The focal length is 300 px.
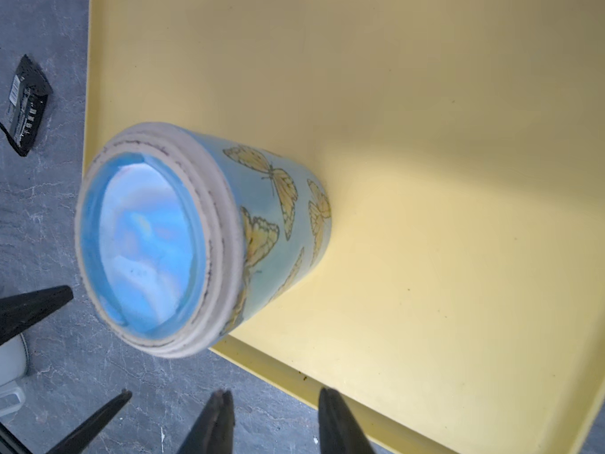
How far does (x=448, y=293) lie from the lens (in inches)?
6.90

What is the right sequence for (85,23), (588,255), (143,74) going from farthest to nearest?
(85,23) > (143,74) > (588,255)

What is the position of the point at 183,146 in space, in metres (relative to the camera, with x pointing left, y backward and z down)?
(0.040, -0.095, -0.025)

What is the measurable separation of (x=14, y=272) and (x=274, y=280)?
0.424 m

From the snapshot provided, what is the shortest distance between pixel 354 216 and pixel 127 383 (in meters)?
0.280

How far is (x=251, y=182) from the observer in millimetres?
107

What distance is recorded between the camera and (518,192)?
0.525 ft

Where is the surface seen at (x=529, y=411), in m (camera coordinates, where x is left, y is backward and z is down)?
(-0.118, -0.167, 0.091)

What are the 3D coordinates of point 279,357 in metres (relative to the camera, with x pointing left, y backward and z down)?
(0.018, -0.218, 0.090)

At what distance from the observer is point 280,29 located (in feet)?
0.639

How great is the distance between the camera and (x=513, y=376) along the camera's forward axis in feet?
0.552

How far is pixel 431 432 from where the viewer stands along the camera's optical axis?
0.185m

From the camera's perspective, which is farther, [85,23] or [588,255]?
[85,23]

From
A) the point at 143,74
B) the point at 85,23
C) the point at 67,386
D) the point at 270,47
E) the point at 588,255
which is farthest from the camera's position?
the point at 67,386

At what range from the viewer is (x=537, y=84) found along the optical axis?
154 mm

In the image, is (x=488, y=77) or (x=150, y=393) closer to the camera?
(x=488, y=77)

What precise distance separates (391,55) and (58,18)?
32.0 cm

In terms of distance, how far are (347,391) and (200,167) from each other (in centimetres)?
17.4

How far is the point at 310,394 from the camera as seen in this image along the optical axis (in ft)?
0.669

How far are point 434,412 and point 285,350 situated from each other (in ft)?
0.324

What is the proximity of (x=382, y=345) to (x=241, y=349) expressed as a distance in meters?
0.105

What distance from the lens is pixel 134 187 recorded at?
0.104 meters

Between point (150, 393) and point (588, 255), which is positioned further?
point (150, 393)
